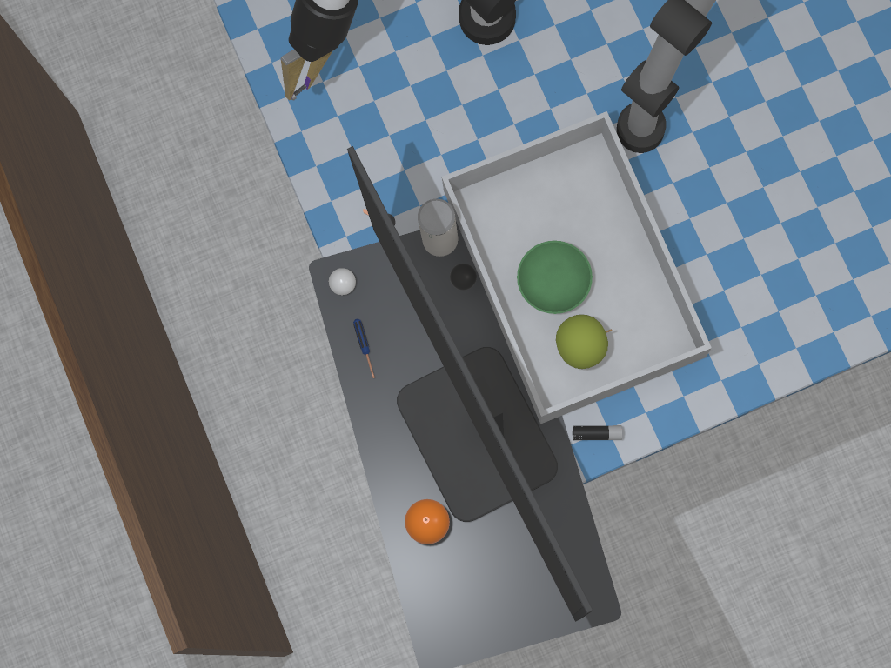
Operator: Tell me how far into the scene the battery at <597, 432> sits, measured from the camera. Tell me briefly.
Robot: Close to 2.38 m.
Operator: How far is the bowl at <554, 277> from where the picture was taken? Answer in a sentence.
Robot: That's 2.44 m.
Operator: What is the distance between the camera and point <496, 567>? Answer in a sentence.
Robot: It's 2.36 m away.
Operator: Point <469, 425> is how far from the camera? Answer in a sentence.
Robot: The camera is 2.40 m from point <469, 425>.
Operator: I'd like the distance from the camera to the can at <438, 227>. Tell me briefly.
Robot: Estimated at 2.33 m.
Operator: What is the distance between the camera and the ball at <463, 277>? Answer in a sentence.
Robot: The camera is 2.41 m from the ball at <463, 277>.
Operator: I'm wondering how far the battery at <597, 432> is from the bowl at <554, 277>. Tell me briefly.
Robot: Straight line: 0.24 m.
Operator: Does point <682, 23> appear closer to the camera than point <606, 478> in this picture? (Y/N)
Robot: Y
